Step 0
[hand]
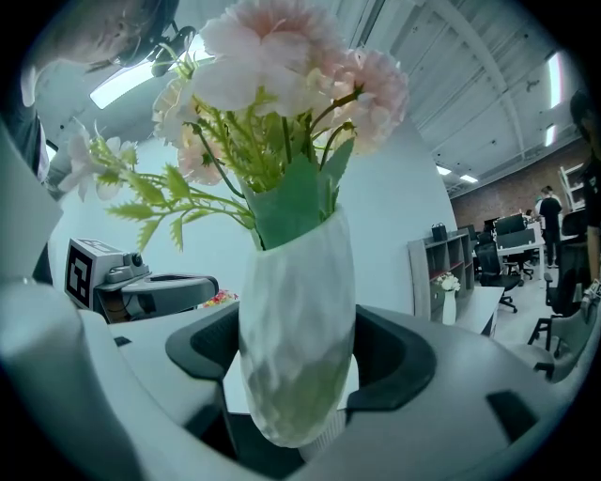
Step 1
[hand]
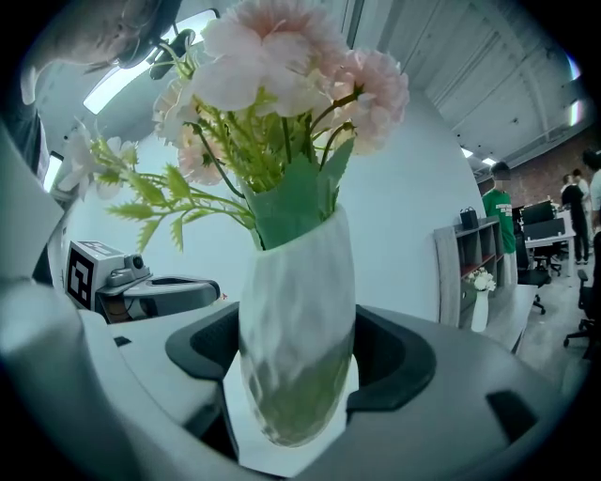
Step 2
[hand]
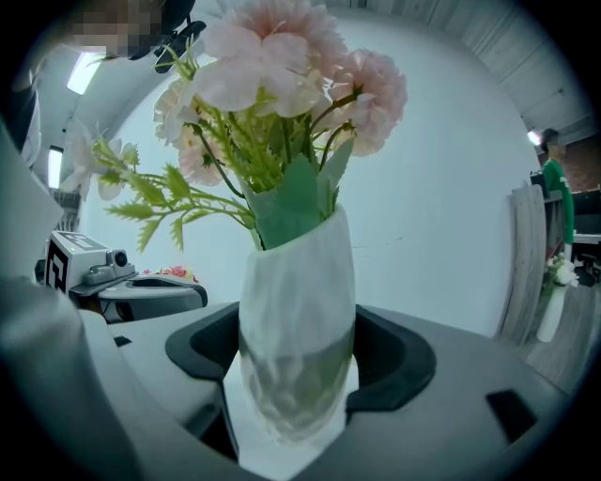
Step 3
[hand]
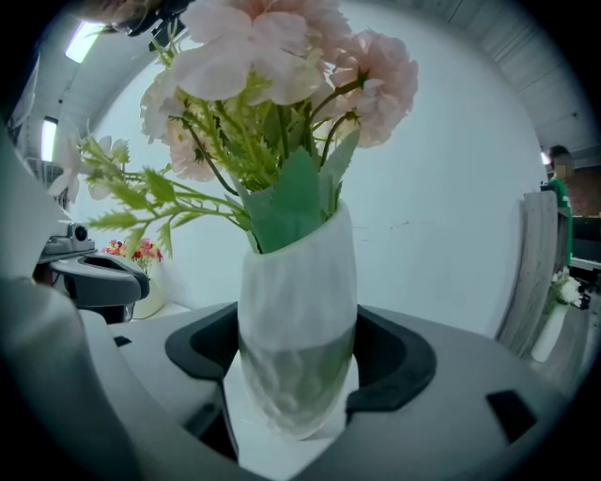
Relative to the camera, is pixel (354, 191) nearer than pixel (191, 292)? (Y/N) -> Y
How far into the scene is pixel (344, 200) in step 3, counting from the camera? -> 0.23 m
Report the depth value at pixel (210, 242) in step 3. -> 0.26 m
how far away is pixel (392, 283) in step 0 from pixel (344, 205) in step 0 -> 0.60 m
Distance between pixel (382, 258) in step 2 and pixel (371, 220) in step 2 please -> 0.09 m
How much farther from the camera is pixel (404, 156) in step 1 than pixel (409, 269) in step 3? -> 0.48 m
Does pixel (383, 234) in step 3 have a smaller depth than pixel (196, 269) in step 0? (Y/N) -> Y
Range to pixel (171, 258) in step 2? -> 0.38 m
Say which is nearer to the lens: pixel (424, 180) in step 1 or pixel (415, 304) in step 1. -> Pixel (415, 304) in step 1
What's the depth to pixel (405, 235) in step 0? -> 0.88 m
